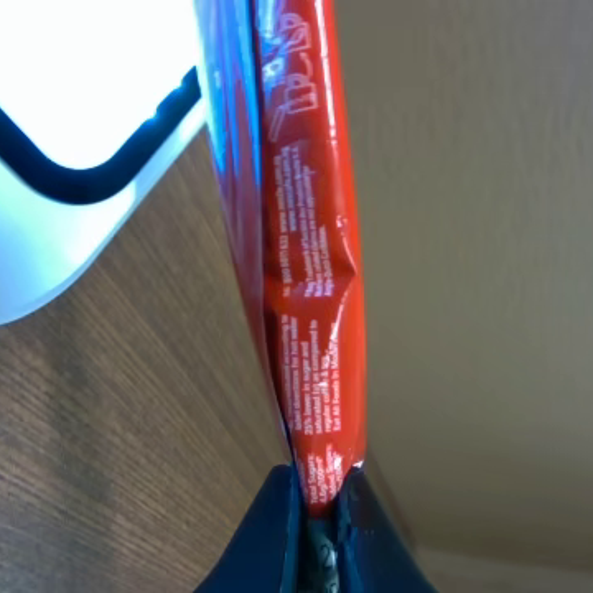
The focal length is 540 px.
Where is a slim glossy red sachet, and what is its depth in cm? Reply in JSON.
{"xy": [270, 81], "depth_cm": 7.5}
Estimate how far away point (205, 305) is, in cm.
26.2
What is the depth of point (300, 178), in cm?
7.7
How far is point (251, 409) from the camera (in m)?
0.306
